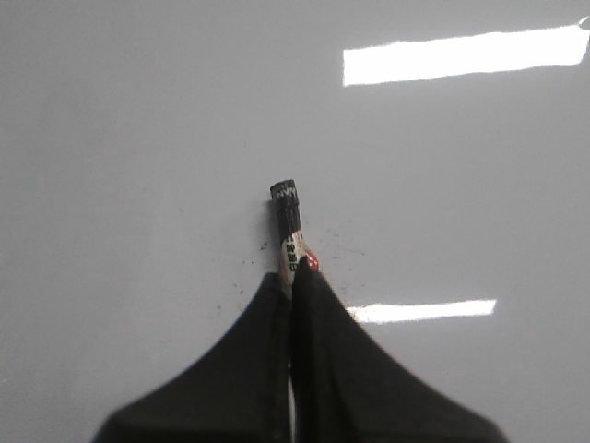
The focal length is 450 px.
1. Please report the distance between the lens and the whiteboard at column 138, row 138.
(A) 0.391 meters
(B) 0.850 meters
A
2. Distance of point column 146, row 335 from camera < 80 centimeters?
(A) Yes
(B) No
A
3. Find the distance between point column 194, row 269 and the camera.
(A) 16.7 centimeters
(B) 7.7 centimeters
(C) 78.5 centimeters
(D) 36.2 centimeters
D
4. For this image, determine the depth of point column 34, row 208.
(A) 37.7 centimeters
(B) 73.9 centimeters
A
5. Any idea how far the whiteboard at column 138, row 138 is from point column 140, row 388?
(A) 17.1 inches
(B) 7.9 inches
B
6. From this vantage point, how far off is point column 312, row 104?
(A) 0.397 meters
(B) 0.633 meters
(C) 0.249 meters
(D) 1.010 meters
A
